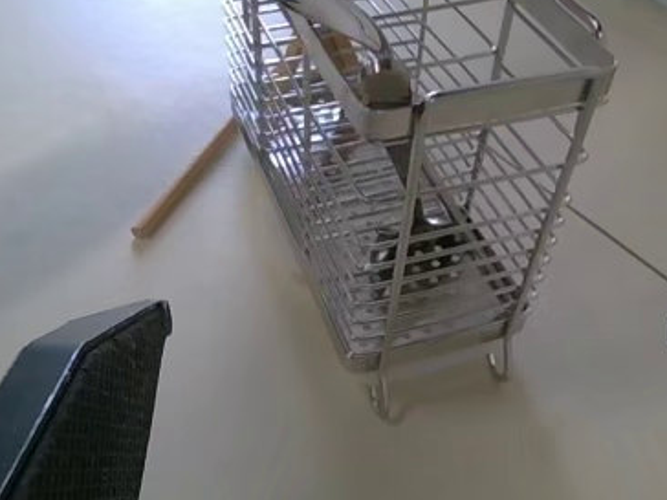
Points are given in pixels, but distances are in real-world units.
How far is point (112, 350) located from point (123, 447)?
0.01 meters

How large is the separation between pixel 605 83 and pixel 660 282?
172 mm

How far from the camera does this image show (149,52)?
48.1cm

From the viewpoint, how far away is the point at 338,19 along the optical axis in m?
0.21

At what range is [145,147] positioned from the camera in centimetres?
41.6

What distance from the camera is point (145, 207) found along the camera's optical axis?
0.38 metres

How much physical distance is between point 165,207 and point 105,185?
0.04 meters

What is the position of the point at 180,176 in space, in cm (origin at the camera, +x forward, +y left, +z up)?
(38.8, 8.2, 3.9)

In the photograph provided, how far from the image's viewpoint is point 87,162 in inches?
15.94

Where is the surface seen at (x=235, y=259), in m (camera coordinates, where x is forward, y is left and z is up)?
(0.356, 0.048, -0.005)

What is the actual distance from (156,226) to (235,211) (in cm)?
4.1

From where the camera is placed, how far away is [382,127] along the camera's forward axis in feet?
0.64

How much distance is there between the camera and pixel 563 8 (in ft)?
0.75

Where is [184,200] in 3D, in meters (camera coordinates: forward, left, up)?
(0.386, 0.080, 0.026)

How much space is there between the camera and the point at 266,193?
38.6cm

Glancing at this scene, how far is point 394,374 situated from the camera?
0.957ft

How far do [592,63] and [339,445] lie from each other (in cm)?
16.7
